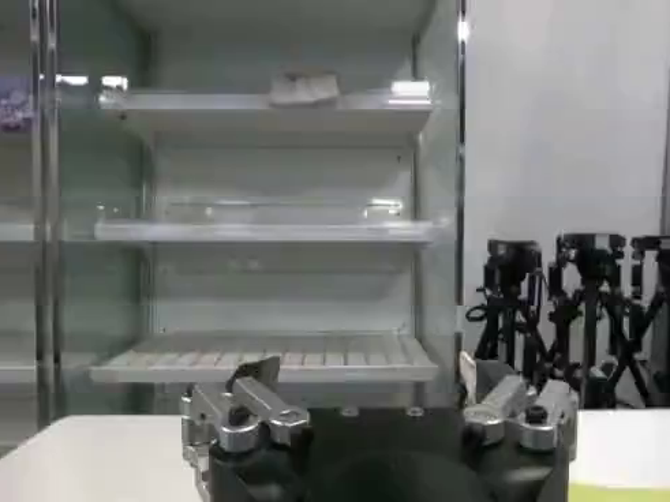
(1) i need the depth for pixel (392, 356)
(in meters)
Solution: roughly 1.251 m
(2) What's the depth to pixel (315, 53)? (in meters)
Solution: roughly 1.587 m
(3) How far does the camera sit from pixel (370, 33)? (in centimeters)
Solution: roughly 157.0 cm
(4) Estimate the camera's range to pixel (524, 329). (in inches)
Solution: roughly 47.6 in
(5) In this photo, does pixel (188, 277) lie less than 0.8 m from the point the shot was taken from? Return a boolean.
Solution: false
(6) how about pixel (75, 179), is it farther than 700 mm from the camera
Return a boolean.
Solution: true
